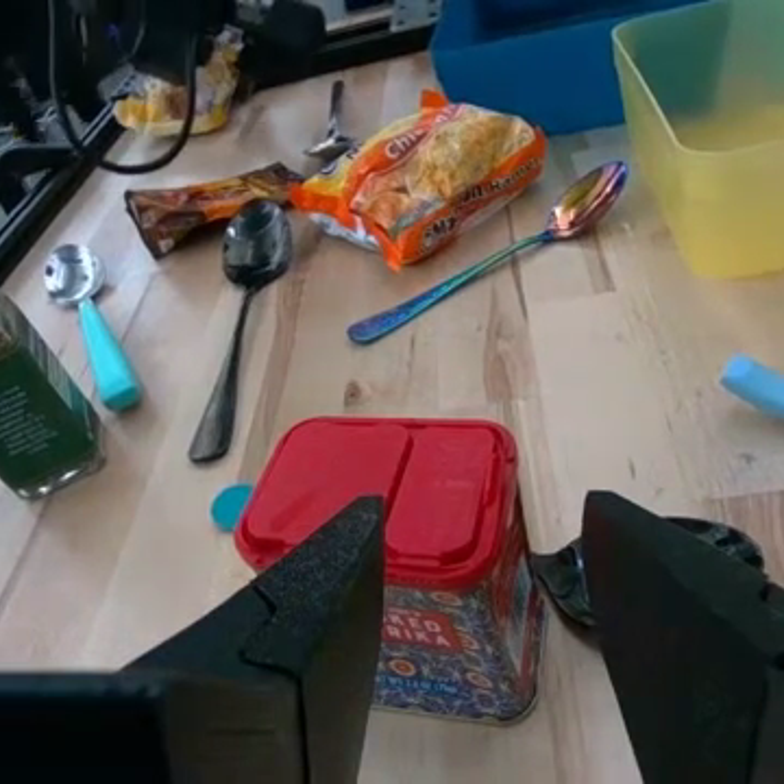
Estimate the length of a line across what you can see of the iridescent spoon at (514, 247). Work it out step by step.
Actual span ≈ 16.2 cm
Edges: (367, 342), (626, 176)
Apparent span = √((626 − 367)² + (342 − 176)²) = 308 px
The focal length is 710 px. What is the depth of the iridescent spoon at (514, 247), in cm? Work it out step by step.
Depth = focal length × actual span ÷ apparent span = 710 × 16.2 ÷ 308 = 37.3 cm
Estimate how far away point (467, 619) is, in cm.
16.3
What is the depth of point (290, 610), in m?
0.069
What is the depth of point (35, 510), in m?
0.314
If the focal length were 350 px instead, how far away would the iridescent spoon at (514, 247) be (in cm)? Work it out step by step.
Depth = focal length × actual span ÷ apparent span = 350 × 16.2 ÷ 308 = 18.4 cm
